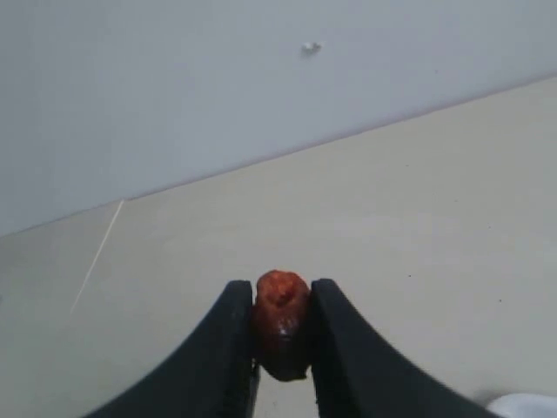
What's the camera's distance to the spot at [88, 63]? A rough figure will do.
Answer: 50 centimeters
If I'm looking through this camera, how far away is the spot at [338, 388]? A rough figure will do.
Answer: 8 centimeters
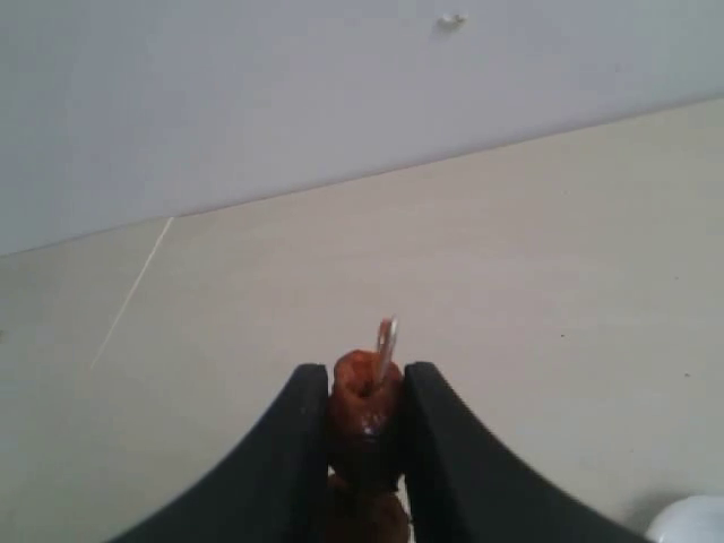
What's the camera's distance to the spot at [19, 282]? A rough figure will do.
Answer: 104 centimeters
If I'm looking through this camera, how far away is the spot at [501, 222]? A rough figure will do.
Answer: 43 centimeters
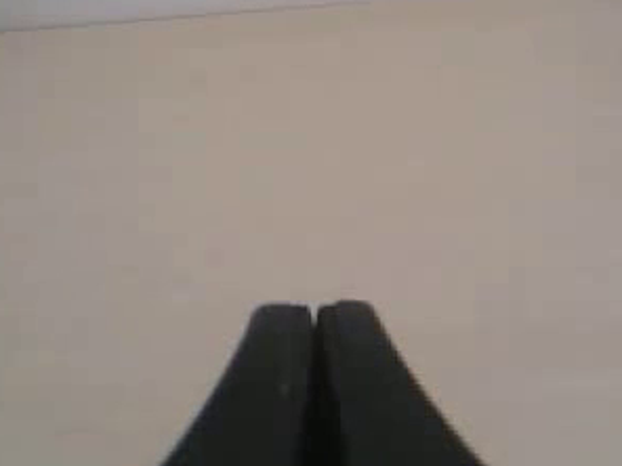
What's the camera's distance to the spot at [517, 464]? A rough figure will do.
Answer: 37 centimeters
If I'm looking through this camera, how far away is the spot at [234, 450]? A rough figure will do.
Answer: 9 centimeters
